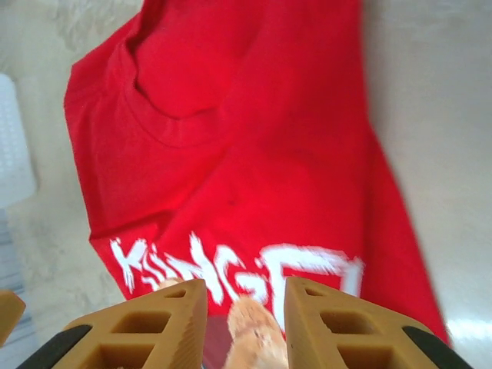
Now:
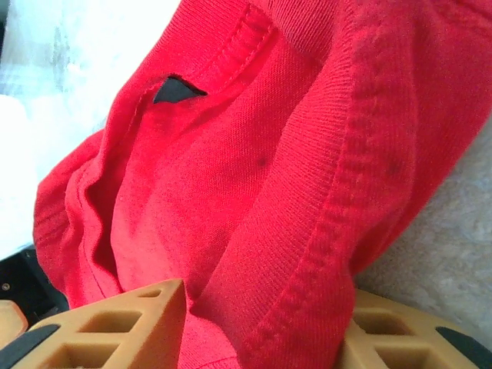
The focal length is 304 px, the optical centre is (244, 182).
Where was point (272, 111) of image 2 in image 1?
out of view
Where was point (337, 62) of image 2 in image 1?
out of view
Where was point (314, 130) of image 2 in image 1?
out of view
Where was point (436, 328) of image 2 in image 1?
on the gripper
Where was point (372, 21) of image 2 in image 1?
out of view
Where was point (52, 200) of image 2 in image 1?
[76, 77]
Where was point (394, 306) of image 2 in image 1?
on the gripper
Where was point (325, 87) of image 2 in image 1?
out of view
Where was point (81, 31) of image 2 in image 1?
out of view
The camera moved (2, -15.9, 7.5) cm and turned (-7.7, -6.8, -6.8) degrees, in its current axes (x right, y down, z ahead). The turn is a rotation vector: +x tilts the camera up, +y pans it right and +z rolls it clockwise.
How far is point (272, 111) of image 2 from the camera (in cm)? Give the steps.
Match in image 1: out of view, so can't triangulate
Depth by eye: about 9.0 cm
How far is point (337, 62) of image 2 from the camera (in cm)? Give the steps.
Match in image 1: out of view, so can't triangulate
Depth by eye: about 6.3 cm
